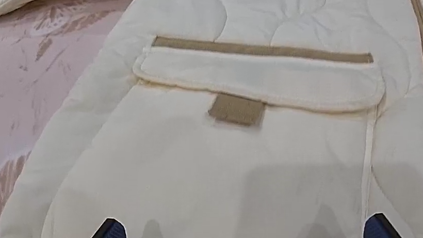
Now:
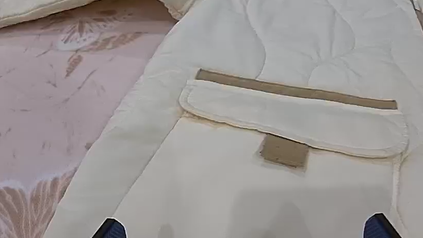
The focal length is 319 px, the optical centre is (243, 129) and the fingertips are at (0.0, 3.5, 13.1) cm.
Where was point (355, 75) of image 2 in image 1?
[325, 30]
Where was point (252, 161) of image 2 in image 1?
[202, 122]
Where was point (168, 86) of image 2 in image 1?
[123, 55]
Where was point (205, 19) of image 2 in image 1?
out of view
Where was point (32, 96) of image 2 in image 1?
[5, 82]
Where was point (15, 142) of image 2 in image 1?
out of view
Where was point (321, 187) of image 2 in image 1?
[279, 146]
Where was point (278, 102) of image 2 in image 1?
[237, 61]
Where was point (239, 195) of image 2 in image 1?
[185, 159]
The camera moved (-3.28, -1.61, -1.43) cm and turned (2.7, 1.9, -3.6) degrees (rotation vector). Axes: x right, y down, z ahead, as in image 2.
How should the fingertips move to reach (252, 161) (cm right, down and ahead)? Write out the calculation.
Same point in image 1: (202, 122)
Lens distortion: small
Without the rotation = (202, 122) rotated by (-2.7, -1.9, 3.6) degrees = (191, 134)
Shift in x = 191 - 252 = -61 px
Pixels from centre = 191 - 243 = -52 px
Depth = (focal length × move right - pixels from centre × move ahead) / shift = (319 × (-3.28) - (-52) × (-1.43)) / (-61) = (-1046.32 - 74.36) / (-61) = -1120.68 / (-61) = 18.4 cm
Right of the camera = (x - centre x) × depth / focal length = (252 - 243) × 18.4 / 319 = 0.5 cm
Down from the camera = (y - centre y) × depth / focal length = (161 - 129) × 18.4 / 319 = 1.8 cm
From the fingertips = (right, down, depth) - fingertips = (0.5, 1.8, 18.4) - (0.0, 3.5, 13.1) = (0.5, -1.7, 5.3) cm
Between the fingers? no
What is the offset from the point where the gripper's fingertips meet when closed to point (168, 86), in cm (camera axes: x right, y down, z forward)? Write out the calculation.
Same point in image 1: (123, 55)
Lens distortion: too large to triangulate
Depth ≈ 21.6 cm
Right of the camera ≈ -5.2 cm
Down from the camera ≈ -3.0 cm
From the fingertips = (right, down, depth) - fingertips = (-5.2, -3.0, 21.6) - (0.0, 3.5, 13.1) = (-5.2, -6.5, 8.5) cm
Between the fingers? no
